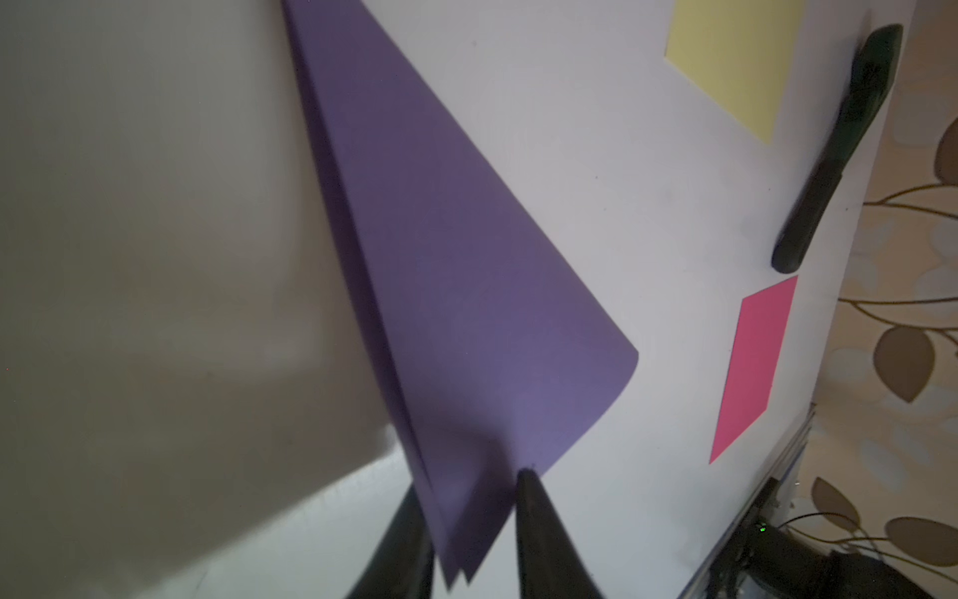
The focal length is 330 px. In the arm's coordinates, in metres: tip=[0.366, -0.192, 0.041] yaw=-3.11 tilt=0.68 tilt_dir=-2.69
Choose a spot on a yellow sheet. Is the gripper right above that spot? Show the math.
Yellow sheet: at (730, 48)
Spot straight below the gripper: (477, 488)
Error right in the picture ≈ 0.169 m
Error up in the picture ≈ 0.151 m
Picture right, in the arm's axes = (cos(yaw), sin(yaw)) = (cos(-3.11), sin(-3.11)) = (-1.000, -0.032)
Picture up, in the arm's axes = (-sin(yaw), cos(yaw)) = (0.032, -1.000)
Move = error right * picture right + error up * picture up = 0.169 * (-1.000, -0.032) + 0.151 * (0.032, -1.000) = (-0.164, -0.156) m
Goal = tip + move = (0.366, -0.192) + (-0.164, -0.156) = (0.202, -0.348) m
Length of the move = sqrt((-0.164)^2 + (-0.156)^2) = 0.226 m
Lined up (within 0.02 m)? 0.226 >= 0.02, so no
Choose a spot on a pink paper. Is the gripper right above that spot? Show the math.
Pink paper: at (763, 315)
Spot straight below the gripper: (477, 488)
Error right in the picture ≈ 0.329 m
Error up in the picture ≈ -0.007 m, ignoring height (the point only appears above the landing spot because of the viewpoint)
Picture right, in the arm's axes = (cos(yaw), sin(yaw)) = (cos(-3.11), sin(-3.11)) = (-1.000, -0.032)
Picture up, in the arm's axes = (-sin(yaw), cos(yaw)) = (0.032, -1.000)
Move = error right * picture right + error up * picture up = 0.329 * (-1.000, -0.032) + (-0.007) * (0.032, -1.000) = (-0.329, -0.004) m
Goal = tip + move = (0.366, -0.192) + (-0.329, -0.004) = (0.037, -0.196) m
Length of the move = sqrt((-0.329)^2 + (-0.004)^2) = 0.329 m
Lined up (within 0.02 m)? 0.329 >= 0.02, so no
